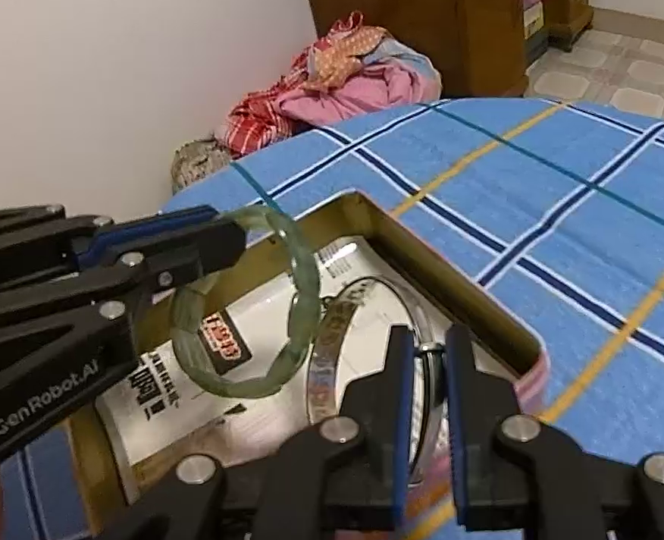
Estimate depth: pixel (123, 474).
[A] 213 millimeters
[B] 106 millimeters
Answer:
[A] 213 millimeters
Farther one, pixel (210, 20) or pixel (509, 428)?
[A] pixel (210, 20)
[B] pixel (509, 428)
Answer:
[A] pixel (210, 20)
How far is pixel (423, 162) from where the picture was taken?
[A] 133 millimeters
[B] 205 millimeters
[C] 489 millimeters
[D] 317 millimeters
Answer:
[D] 317 millimeters
